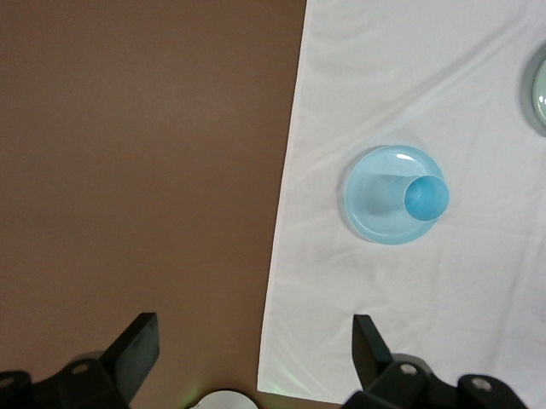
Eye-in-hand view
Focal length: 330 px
The real width of the cup is roughly 7 cm.
The cup at (425, 195) lies at a distance from the blue plate at (381, 231) of about 11 cm.
